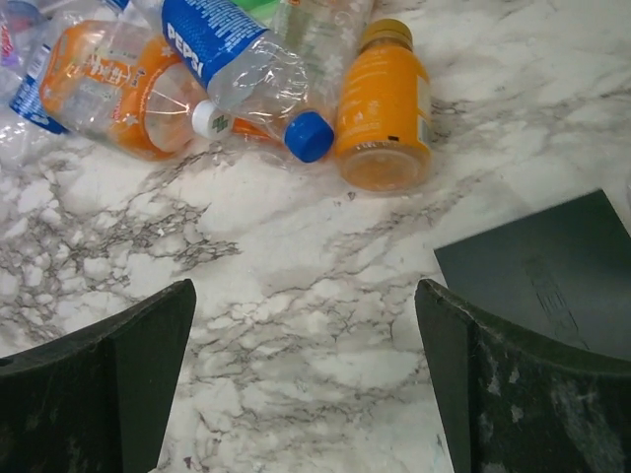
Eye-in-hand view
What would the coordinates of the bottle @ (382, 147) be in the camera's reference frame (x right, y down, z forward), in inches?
(1.5, -2.2, 9.1)

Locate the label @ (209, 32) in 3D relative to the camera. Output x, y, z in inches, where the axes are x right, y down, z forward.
(-3.1, -5.8, 10.8)

